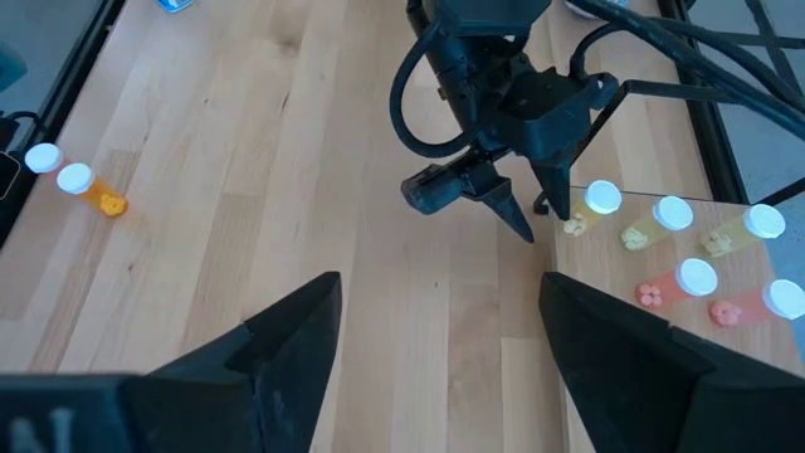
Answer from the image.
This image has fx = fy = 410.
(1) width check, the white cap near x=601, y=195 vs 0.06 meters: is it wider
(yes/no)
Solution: no
